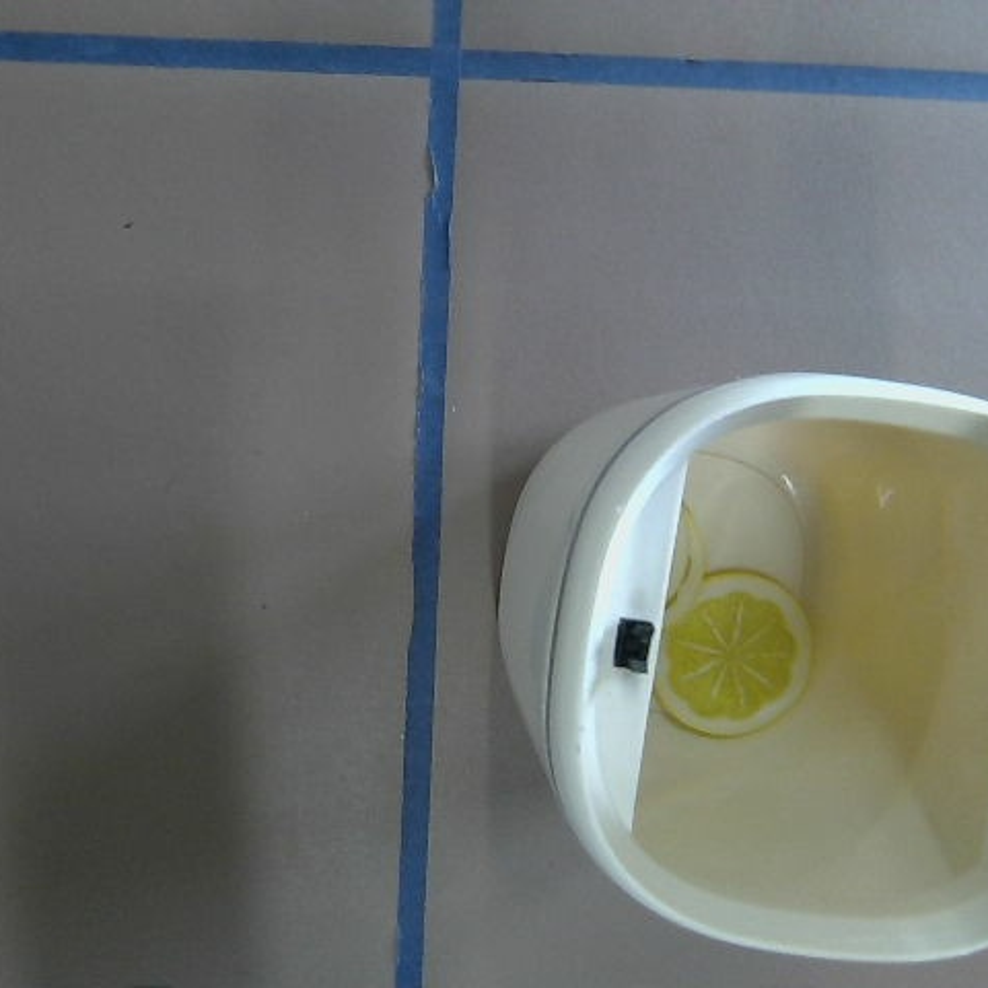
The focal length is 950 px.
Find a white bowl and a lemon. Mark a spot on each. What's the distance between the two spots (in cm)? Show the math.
White bowl: pixel (567, 618), depth ≈ 21.9 cm
Lemon: pixel (733, 655), depth ≈ 34.7 cm
Offset in the image plane ≈ 9.1 cm
Depth offset = 34.7 - 21.9 = 12.8 cm
Total distance = √(offset in the image plane² + depth offset²) = √(9.1² + 12.8²) = 15.7 cm
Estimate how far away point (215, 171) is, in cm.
33.7
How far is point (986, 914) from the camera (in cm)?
22.9
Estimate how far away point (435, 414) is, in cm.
34.5
